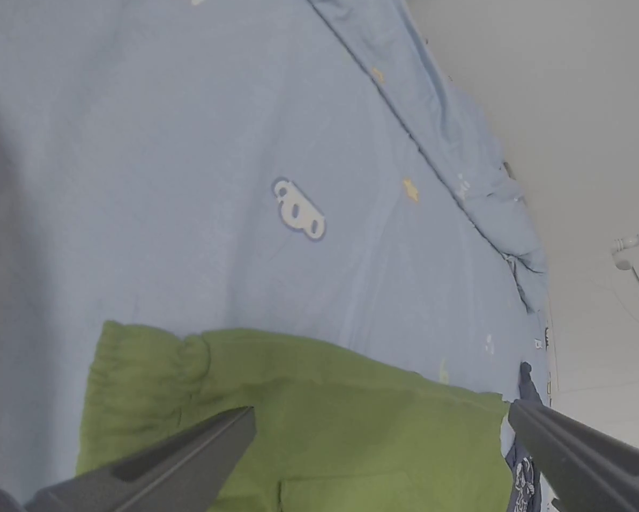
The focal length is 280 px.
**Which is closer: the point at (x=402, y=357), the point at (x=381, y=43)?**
the point at (x=402, y=357)

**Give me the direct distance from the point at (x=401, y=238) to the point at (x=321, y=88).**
18.1 cm

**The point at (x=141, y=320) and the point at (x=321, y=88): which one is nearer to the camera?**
the point at (x=141, y=320)

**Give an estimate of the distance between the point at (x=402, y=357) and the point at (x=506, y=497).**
31.5 cm

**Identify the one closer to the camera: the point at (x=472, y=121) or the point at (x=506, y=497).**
the point at (x=506, y=497)

